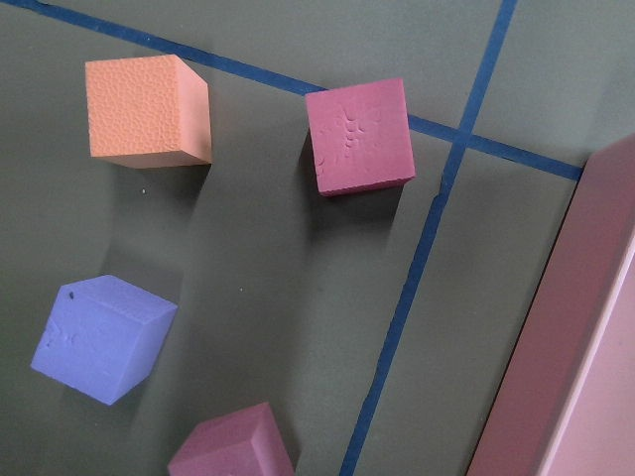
Depth of the spot at pixel (15, 38) from the viewer (mm)?
353mm
How far away from the viewer does the spot at pixel (196, 362) sit (mm)?
352mm
What's the z-distance of the spot at pixel (408, 229) from the camera (mm)?
336mm
what is distance of the spot at pixel (571, 424) to the camera
(in mm)
331mm
What depth would a depth sensor at the camera report for the spot at pixel (483, 148) (mm)?
330mm
